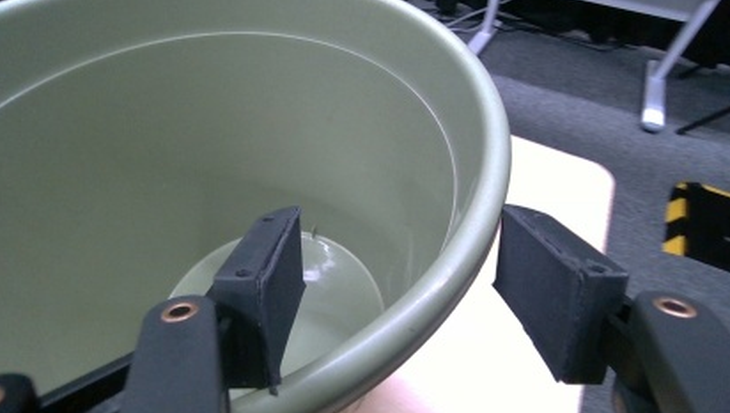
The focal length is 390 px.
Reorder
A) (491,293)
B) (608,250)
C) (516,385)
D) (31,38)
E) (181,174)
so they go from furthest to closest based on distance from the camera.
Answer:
(608,250) > (491,293) > (516,385) > (181,174) > (31,38)

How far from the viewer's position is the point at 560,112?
59.90 inches

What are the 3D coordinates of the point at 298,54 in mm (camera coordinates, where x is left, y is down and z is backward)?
(34, -79, -198)

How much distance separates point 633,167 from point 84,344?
1.598m

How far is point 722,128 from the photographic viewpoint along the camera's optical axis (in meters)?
1.477

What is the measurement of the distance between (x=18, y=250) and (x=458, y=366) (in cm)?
25.2

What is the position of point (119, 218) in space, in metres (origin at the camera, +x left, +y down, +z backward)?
(0.125, 0.006, -0.197)

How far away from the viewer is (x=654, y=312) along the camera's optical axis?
0.197ft

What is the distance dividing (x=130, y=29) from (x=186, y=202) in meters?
0.090

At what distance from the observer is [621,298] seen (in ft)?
0.223

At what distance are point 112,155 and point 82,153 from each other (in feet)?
0.040

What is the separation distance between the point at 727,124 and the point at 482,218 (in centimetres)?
200.5

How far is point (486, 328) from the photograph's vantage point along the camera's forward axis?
28.2 centimetres

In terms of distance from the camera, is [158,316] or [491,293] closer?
[158,316]

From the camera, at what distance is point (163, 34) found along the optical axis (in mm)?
191

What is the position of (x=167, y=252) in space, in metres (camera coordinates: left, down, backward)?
(0.108, 0.025, -0.210)

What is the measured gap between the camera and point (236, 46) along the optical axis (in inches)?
7.81

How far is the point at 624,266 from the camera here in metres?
1.107

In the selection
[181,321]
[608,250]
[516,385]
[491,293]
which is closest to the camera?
[181,321]

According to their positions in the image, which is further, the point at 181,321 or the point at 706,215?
the point at 706,215

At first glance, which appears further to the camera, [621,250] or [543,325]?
[621,250]

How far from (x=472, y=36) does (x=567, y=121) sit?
25.87 inches

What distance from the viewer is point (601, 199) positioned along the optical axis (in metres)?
0.365
